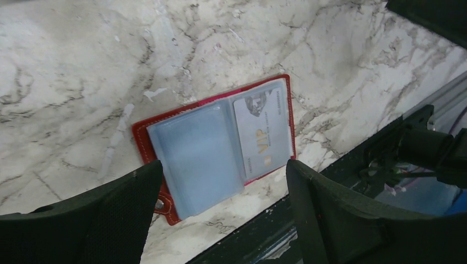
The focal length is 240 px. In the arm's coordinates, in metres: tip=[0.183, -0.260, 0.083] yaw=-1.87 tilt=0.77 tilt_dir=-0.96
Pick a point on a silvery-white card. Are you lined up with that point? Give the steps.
Silvery-white card: at (260, 109)
Spot straight below the gripper: (189, 140)
Gap right in the picture ≈ 0.074 m
Gap up in the picture ≈ 0.018 m
Picture right, in the arm's axes = (cos(yaw), sin(yaw)) = (cos(-1.87), sin(-1.87)) = (-0.295, -0.956)
Picture up, in the arm's axes = (-sin(yaw), cos(yaw)) = (0.956, -0.295)
Move = gap right · picture right + gap up · picture up = 0.074 · (-0.295, -0.956) + 0.018 · (0.956, -0.295) = (-0.005, -0.076) m
Goal = tip + move = (0.183, -0.260) + (-0.005, -0.076) = (0.178, -0.336) m
Distance to move = √((-0.005)² + (-0.076)²) = 0.076 m
Lined up (within 0.02 m)? 0.076 ≥ 0.02, so no
